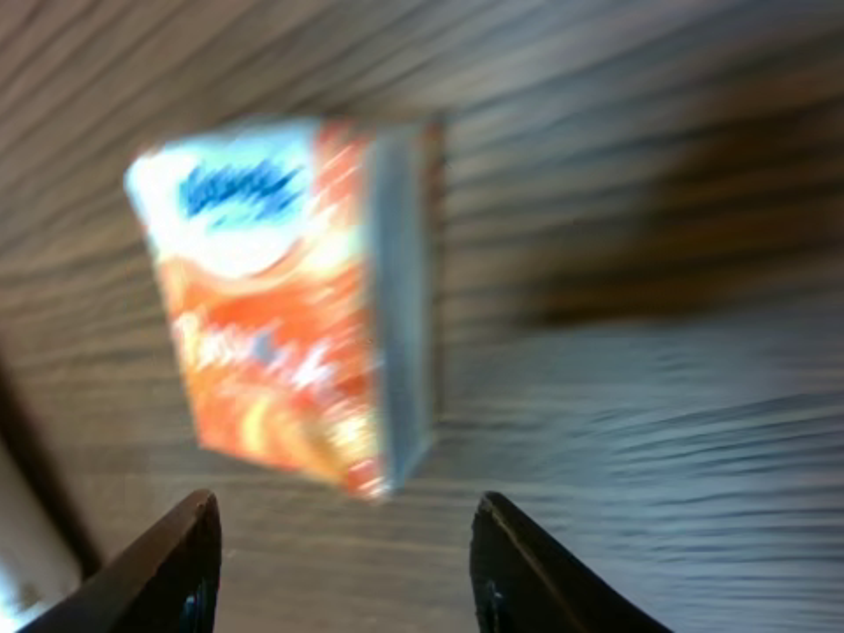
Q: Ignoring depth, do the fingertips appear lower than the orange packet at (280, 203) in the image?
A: Yep
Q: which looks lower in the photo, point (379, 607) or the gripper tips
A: Point (379, 607)
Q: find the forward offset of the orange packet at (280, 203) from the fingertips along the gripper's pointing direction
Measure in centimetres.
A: 2.7
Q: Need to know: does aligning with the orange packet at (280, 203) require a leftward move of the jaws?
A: Yep
